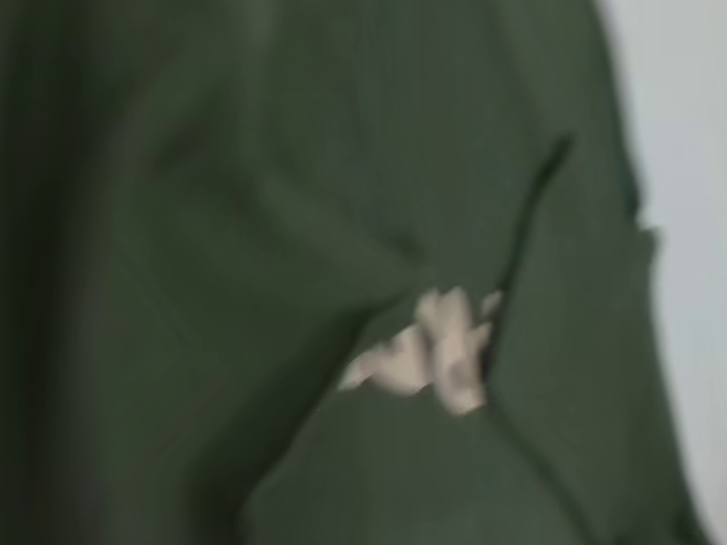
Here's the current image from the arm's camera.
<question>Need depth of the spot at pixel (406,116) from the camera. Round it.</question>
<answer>around 18 in</answer>
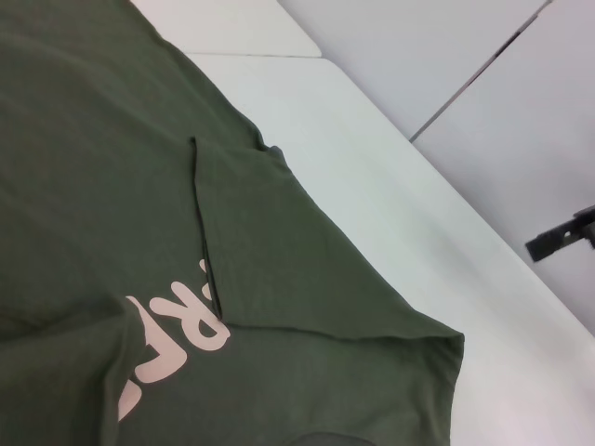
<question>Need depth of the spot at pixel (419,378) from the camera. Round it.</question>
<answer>around 17 in</answer>
